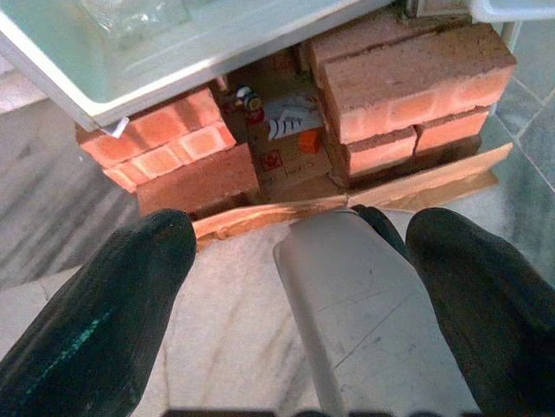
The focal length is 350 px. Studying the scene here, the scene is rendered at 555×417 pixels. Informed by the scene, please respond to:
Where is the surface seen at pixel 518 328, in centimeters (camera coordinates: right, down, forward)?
(4.1, 2.1, 6.1)

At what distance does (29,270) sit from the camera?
654 millimetres

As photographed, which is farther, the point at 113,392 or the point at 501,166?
the point at 501,166

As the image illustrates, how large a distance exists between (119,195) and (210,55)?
0.378m

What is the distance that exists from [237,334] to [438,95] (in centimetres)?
40.9

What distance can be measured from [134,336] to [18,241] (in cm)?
78.3

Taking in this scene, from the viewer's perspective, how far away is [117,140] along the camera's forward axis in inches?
19.81

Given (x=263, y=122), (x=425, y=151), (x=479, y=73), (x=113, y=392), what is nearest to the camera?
(x=113, y=392)

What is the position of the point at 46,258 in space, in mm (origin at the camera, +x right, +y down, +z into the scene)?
(-429, 99, 657)

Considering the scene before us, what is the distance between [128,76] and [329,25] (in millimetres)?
257

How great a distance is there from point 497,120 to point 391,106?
274 mm

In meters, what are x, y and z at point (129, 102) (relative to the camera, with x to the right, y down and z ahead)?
(-0.184, -0.128, 0.441)

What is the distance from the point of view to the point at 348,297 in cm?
13.9

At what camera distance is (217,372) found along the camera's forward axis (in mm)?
492

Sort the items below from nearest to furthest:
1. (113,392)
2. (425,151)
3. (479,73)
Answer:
(113,392) < (479,73) < (425,151)

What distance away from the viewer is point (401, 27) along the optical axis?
0.447 m

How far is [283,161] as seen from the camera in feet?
2.041

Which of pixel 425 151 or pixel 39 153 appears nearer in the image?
pixel 425 151

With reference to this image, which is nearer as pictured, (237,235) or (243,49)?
(243,49)

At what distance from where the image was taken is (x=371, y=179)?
0.531m

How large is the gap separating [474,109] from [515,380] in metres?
0.469

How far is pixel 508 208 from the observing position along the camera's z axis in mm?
512

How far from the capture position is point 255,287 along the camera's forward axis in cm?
53.2
